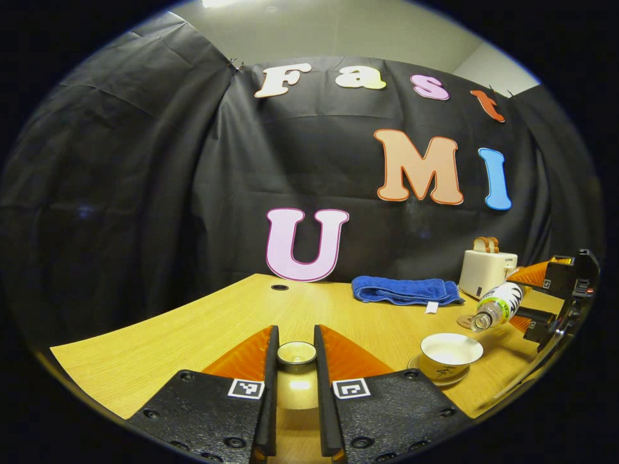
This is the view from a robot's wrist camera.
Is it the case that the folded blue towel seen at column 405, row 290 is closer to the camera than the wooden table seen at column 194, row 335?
no

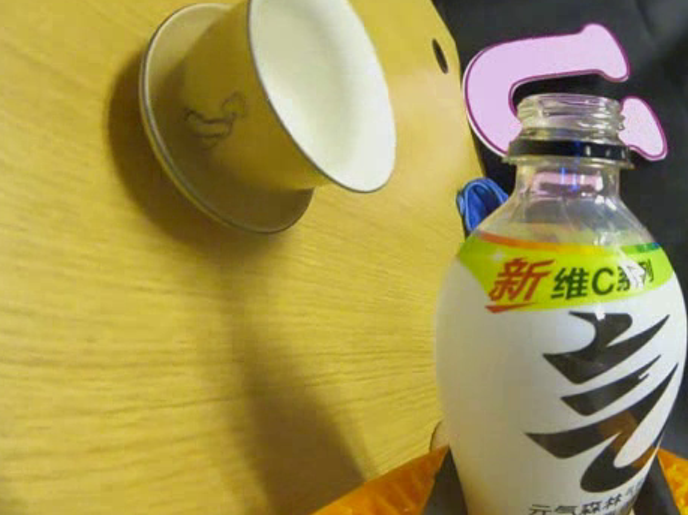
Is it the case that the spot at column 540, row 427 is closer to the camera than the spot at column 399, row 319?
yes

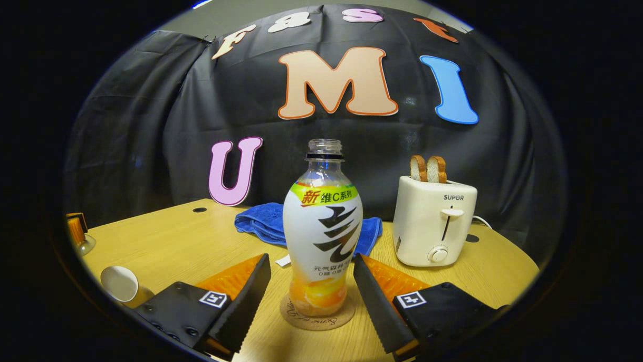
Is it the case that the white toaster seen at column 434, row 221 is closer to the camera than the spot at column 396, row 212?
yes

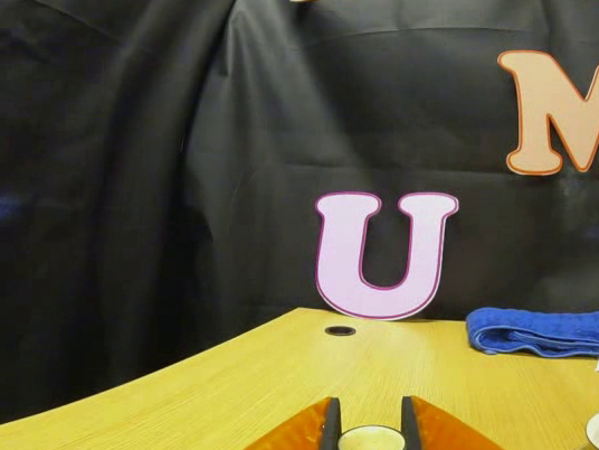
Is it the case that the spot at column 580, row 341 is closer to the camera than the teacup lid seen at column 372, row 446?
no

